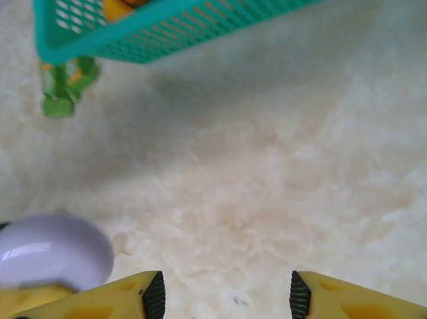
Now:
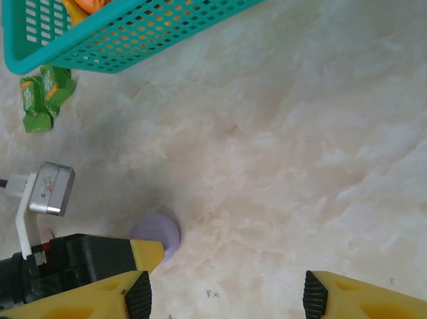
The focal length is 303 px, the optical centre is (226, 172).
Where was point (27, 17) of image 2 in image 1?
[57, 0]
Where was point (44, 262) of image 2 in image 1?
moved
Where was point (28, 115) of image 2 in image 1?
[48, 99]
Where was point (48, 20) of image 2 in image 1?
[79, 4]
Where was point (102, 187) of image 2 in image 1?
[126, 182]
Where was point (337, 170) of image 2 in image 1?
[383, 193]
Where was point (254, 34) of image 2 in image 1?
[302, 39]
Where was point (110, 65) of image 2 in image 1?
[142, 56]
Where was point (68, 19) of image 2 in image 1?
[99, 3]
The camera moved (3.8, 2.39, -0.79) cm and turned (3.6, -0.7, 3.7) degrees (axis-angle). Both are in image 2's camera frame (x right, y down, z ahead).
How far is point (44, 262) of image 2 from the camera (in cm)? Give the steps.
In image 1: it moved, so can't triangulate
Estimated depth ≈ 22.4 cm
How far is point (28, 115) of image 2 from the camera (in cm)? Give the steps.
In image 1: (48, 99)
Lens distortion: small
Corrected for the turn = (48, 99) rotated by (-3.6, 0.7, -3.7) degrees = (51, 131)
Shift in x = 51 − 28 = 23 px
Pixels from centre = 51 − 226 = -175 px
Depth = (focal length × move right − pixels from centre × move ahead) ÷ shift = (303 × 3.8 − (-175) × (-0.79)) ÷ 23 = (1151.4 − 138.25) ÷ 23 = 1013.15 ÷ 23 = 44.0 cm
